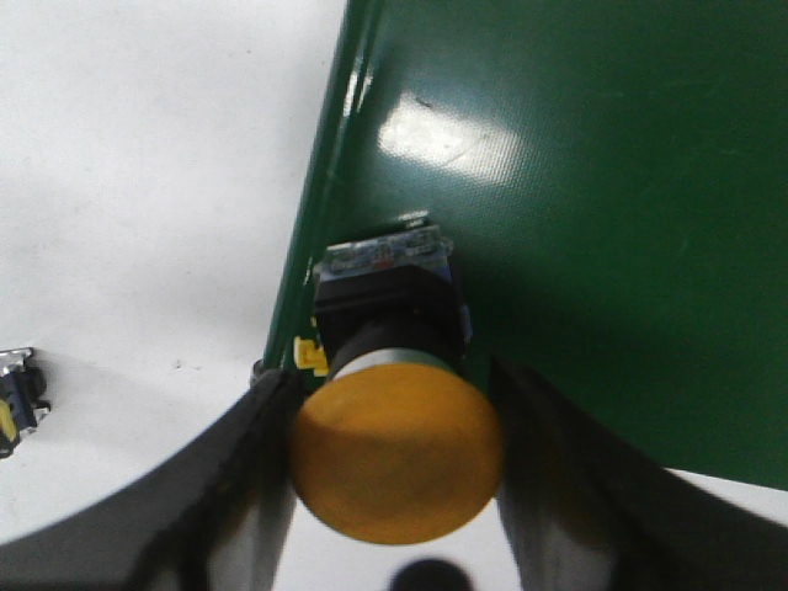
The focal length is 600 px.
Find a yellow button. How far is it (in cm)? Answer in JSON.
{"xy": [398, 442], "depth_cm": 10.1}
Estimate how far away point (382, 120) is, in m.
0.17
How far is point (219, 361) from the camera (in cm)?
25.3
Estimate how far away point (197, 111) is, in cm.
22.7
